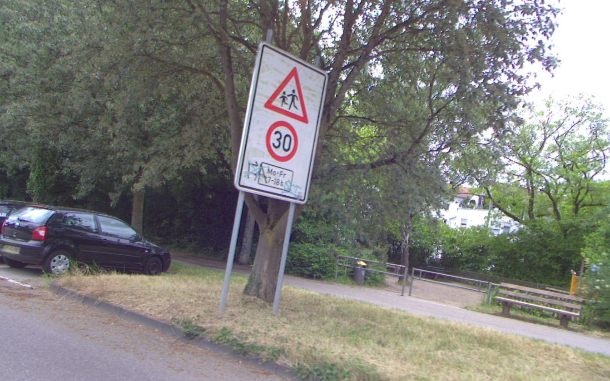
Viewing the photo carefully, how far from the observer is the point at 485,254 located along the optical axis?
1333 inches

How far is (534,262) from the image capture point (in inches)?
1067

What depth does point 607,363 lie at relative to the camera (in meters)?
6.94

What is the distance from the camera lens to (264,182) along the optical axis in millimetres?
6496

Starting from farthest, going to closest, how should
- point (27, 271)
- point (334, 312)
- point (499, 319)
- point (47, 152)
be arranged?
1. point (47, 152)
2. point (499, 319)
3. point (27, 271)
4. point (334, 312)

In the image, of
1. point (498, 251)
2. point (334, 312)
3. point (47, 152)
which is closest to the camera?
point (334, 312)

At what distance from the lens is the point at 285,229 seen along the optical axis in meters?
7.52

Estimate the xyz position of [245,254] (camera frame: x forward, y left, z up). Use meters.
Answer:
(17.84, 2.34, -2.44)

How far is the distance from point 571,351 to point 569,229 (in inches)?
846

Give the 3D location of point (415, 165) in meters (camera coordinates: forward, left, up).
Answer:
(7.05, -1.75, 0.39)

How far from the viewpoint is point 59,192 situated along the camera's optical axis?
27.5 meters

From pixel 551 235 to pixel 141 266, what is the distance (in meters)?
25.8

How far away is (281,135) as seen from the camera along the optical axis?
6654 millimetres

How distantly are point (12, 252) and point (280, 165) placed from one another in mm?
6464

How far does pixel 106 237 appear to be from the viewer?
10.7 metres

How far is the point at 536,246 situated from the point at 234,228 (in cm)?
1903

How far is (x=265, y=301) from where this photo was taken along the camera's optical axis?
759cm

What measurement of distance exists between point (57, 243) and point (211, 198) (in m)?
13.4

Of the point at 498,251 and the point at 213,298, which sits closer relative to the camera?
the point at 213,298

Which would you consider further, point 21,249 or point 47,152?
point 47,152

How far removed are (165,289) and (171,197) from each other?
14.4 m

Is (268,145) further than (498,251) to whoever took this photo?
No

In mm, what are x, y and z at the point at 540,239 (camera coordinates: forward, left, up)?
(27521, -15152, -2979)
